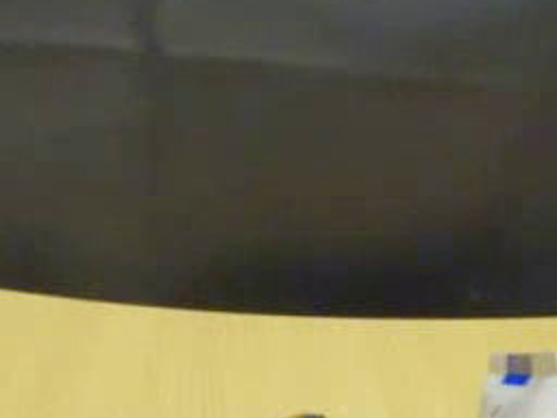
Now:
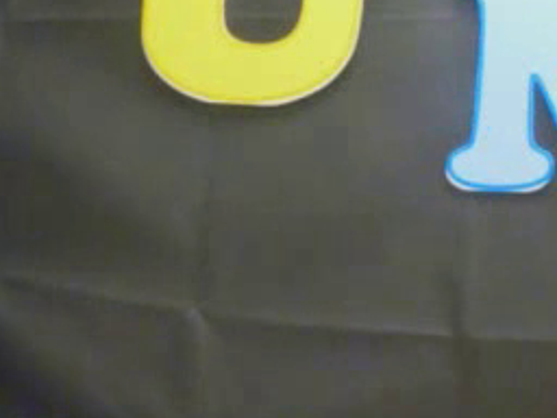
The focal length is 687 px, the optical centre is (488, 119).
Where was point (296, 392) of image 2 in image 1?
out of view
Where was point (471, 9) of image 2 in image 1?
out of view
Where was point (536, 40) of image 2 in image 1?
out of view
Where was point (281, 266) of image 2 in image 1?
out of view
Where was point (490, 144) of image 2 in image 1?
out of view
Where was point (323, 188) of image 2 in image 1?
out of view
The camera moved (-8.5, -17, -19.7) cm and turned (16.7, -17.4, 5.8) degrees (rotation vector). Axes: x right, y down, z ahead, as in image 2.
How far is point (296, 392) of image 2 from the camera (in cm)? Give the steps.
Match in image 1: out of view, so can't triangulate
Depth by eye ≈ 79.0 cm
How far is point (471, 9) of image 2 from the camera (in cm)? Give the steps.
Match in image 1: out of view, so can't triangulate
Depth by eye ≈ 88.8 cm
